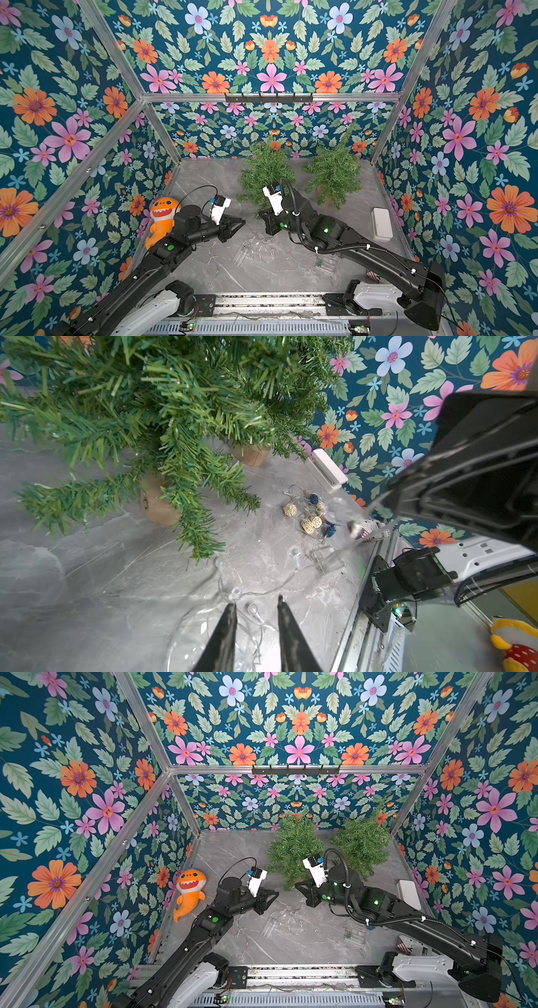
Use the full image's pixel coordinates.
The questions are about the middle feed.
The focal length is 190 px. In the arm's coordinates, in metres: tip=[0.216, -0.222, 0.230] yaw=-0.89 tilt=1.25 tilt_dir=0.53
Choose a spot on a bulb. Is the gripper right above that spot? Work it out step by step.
Bulb: pixel (252, 609)
Going straight down, the gripper lands at: (187, 659)
Error right in the image ~ 0.087 m
Error up in the image ~ 0.065 m
Image right, in the arm's axes = (cos(yaw), sin(yaw)) = (cos(-0.89), sin(-0.89)) = (0.629, -0.777)
Image up, in the arm's axes = (-sin(yaw), cos(yaw)) = (0.777, 0.629)
Move = error right * image right + error up * image up = 0.087 * (0.629, -0.777) + 0.065 * (0.777, 0.629) = (0.105, -0.027) m
Goal = tip + move = (0.216, -0.222) + (0.105, -0.027) = (0.321, -0.249) m
Distance to move = sqrt(0.105**2 + (-0.027)**2) = 0.108 m
Lined up (within 0.02 m)? 0.108 >= 0.02, so no
